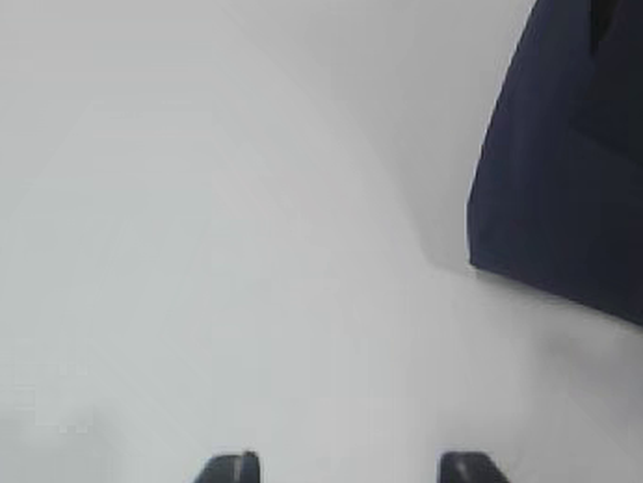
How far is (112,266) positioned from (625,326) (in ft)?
0.746

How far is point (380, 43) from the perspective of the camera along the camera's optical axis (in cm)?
51.4

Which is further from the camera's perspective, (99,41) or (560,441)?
(99,41)

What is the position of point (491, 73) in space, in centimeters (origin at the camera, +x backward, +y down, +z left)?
(-49.4, -9.0, -9.1)

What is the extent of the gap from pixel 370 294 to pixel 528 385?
79 mm

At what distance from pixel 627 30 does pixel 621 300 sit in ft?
0.389

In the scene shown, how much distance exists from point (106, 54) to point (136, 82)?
3.1 cm

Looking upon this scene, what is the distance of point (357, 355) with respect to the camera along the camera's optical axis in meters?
0.381

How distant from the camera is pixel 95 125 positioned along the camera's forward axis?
1.569 ft

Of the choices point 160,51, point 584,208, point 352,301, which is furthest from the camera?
point 160,51

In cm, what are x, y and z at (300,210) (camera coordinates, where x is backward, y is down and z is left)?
(-43.6, -1.5, 1.0)

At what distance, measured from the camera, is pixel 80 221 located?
0.435 meters

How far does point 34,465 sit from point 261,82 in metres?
0.237

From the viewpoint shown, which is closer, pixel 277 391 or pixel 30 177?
pixel 277 391

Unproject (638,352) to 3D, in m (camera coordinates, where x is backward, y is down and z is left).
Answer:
(-0.377, 0.046, -0.132)

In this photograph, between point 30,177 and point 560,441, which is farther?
point 30,177

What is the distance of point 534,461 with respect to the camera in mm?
348

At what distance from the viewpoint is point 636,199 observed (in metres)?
0.320

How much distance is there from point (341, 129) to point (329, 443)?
0.587 feet

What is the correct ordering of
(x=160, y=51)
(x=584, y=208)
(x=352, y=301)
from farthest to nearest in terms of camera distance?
(x=160, y=51), (x=352, y=301), (x=584, y=208)

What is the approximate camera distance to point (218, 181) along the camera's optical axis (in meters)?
0.450

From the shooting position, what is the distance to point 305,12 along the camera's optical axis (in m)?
0.534

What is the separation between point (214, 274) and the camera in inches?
16.25
